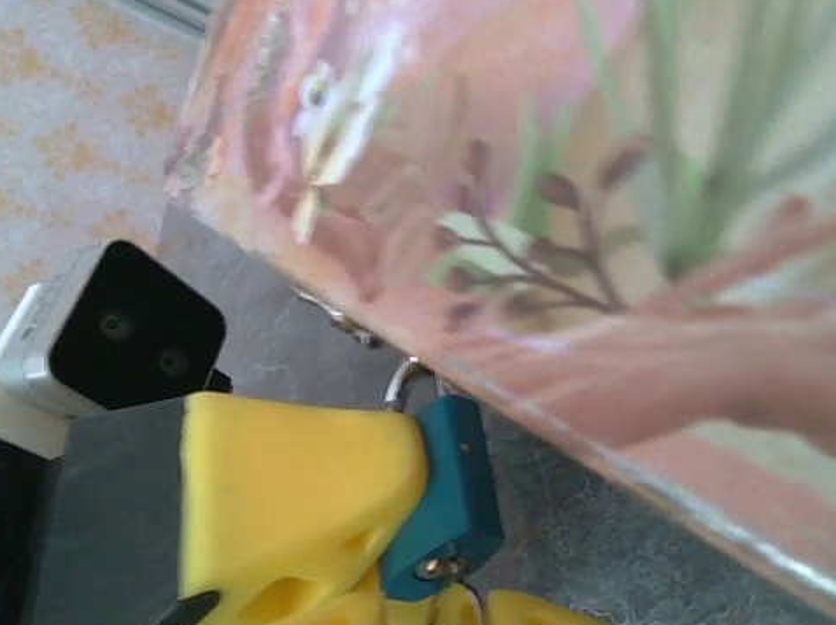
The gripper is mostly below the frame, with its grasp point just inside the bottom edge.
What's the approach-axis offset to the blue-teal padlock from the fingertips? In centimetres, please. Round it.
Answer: 1 cm
